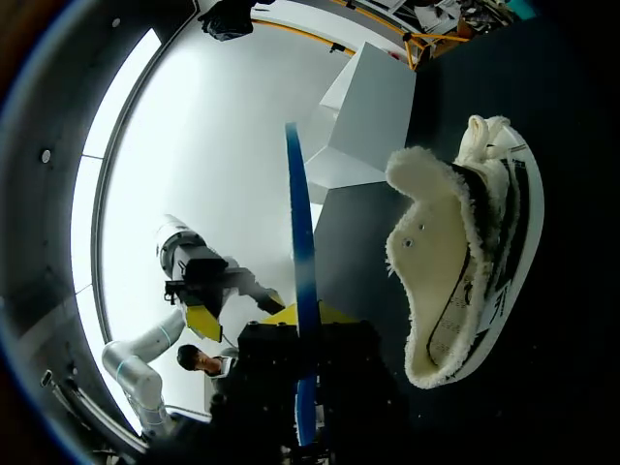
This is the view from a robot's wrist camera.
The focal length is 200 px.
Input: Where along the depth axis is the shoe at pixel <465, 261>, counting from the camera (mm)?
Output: 155
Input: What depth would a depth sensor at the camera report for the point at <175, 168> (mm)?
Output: 1301
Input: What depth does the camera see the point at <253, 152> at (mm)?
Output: 1416
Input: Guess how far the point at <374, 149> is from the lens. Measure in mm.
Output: 321
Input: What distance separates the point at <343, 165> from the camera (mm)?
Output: 372
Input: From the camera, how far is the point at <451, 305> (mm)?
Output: 156
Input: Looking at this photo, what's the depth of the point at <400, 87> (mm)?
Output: 312
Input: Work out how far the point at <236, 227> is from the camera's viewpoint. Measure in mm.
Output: 1491
